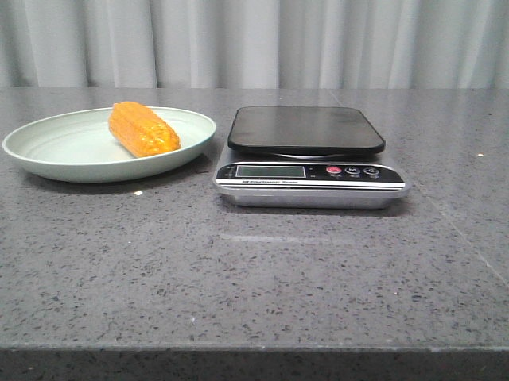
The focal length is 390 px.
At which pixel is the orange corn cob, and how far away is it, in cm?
(141, 131), 35.1 cm
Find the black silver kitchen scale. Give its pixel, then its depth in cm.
(301, 155), 32.4 cm
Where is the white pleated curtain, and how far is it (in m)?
(44, 44), 0.731 m
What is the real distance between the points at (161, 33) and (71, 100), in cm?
22.1
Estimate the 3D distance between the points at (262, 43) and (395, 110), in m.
0.293
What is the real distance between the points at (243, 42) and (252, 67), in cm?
5.0
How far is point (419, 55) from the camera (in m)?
0.809
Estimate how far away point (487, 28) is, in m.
0.718
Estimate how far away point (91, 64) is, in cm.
80.0
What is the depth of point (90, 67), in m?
0.801
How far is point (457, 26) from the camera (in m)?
0.772
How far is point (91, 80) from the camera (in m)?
0.806
